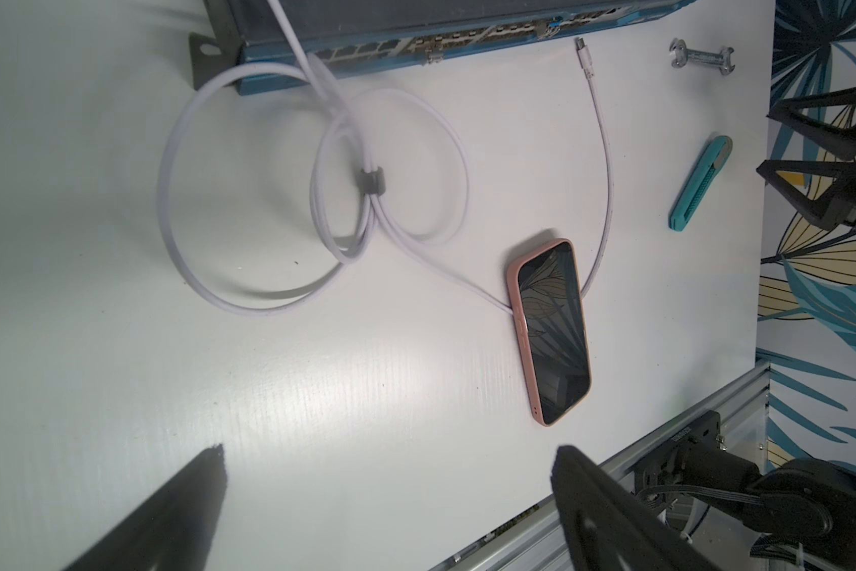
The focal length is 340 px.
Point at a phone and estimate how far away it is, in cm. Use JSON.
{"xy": [541, 274], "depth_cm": 28.8}
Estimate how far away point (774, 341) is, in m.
0.57
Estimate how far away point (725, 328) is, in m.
0.49
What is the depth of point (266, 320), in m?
0.20
